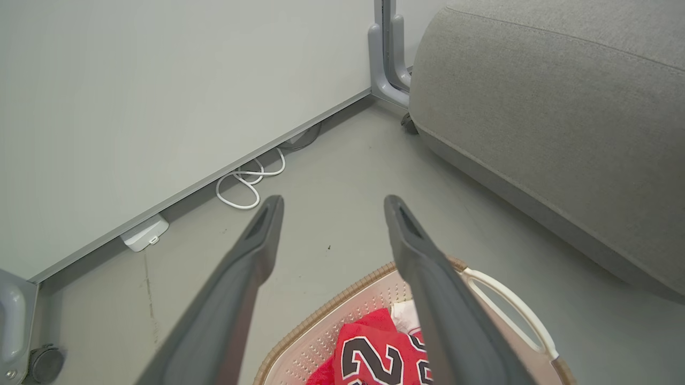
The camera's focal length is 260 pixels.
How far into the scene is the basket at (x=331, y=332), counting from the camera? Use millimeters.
343 millimeters
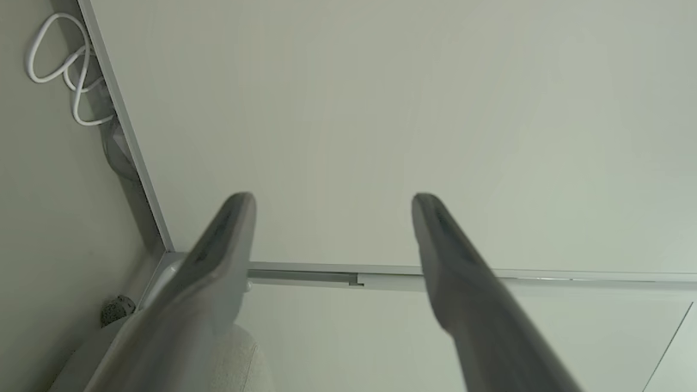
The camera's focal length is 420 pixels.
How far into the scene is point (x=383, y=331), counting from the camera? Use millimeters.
1075 millimeters
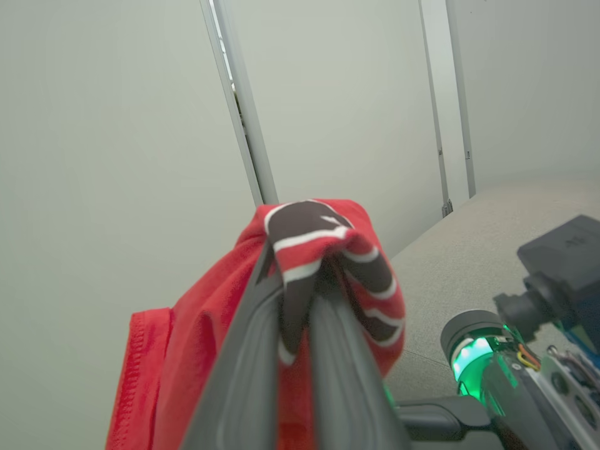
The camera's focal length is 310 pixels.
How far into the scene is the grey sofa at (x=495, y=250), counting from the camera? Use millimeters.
667 millimeters
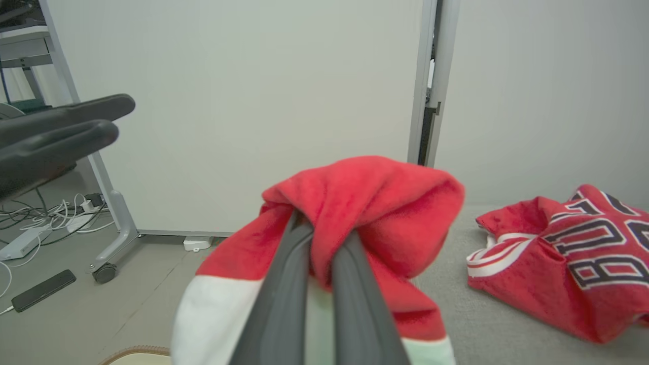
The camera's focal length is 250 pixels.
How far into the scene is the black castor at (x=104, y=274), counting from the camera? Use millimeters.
781 millimeters
